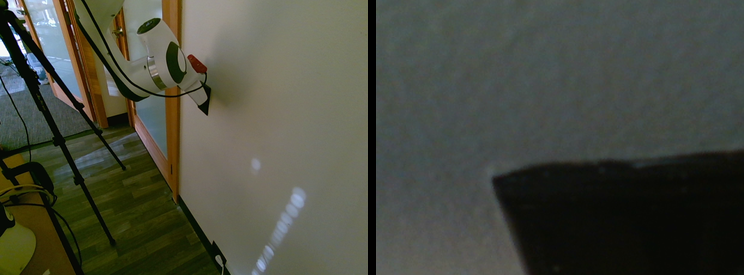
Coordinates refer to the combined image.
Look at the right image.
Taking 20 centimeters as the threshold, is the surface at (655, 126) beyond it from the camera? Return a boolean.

False

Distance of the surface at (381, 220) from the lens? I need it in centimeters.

~10 centimeters

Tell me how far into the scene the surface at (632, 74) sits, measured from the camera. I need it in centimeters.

~8 centimeters

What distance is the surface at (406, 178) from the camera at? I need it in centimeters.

~9 centimeters

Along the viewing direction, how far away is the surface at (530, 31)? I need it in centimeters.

~7 centimeters

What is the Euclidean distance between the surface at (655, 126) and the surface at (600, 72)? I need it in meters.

~0.01 meters

